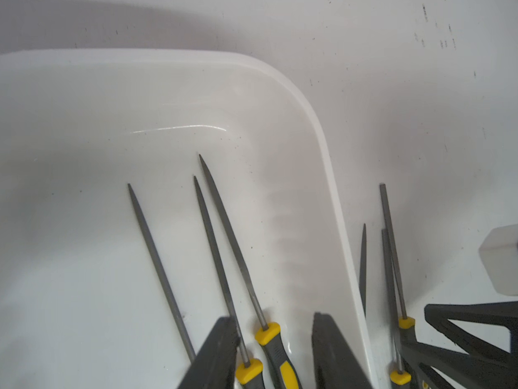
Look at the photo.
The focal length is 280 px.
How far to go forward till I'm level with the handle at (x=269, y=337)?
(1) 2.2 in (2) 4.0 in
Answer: 1
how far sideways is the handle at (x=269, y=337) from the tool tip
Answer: right 0.4 in
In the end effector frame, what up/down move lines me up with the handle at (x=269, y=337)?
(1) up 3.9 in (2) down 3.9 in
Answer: 2
